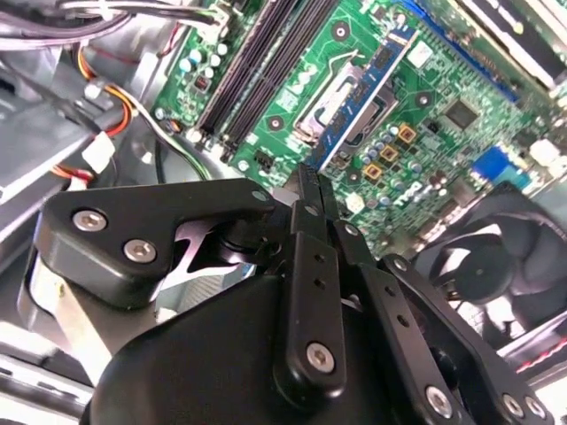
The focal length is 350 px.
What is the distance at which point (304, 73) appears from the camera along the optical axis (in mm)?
239

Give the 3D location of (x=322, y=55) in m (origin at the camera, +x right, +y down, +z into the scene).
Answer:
(0.027, -0.103, 0.234)

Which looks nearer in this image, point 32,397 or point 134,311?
point 134,311

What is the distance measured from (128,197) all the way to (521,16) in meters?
0.183

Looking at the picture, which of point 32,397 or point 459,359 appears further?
point 32,397

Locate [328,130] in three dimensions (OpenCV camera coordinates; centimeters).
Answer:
(2.4, -4.2, 18.5)

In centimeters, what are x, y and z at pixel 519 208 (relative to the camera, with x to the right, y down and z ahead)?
(13.9, -0.1, 20.3)

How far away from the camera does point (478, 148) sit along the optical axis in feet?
0.866

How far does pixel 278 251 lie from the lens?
0.109m

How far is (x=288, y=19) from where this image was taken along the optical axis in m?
0.221

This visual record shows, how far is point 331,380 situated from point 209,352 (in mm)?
22

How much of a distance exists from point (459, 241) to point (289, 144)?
5.48 inches

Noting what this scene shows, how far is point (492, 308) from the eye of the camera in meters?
0.190

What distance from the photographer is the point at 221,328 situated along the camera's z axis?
0.070 m

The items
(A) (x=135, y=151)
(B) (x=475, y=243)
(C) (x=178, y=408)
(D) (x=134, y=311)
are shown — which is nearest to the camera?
(C) (x=178, y=408)

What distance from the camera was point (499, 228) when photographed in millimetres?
212

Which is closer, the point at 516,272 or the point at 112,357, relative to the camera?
the point at 112,357

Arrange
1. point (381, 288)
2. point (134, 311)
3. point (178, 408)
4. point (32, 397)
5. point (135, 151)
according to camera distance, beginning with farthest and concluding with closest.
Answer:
point (135, 151) > point (32, 397) > point (381, 288) > point (134, 311) > point (178, 408)

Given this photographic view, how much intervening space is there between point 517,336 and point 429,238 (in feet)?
0.470

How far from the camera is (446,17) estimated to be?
0.586ft

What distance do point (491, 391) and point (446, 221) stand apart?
0.233 m

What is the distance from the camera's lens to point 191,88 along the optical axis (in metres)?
0.249

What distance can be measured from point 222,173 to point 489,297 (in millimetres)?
210
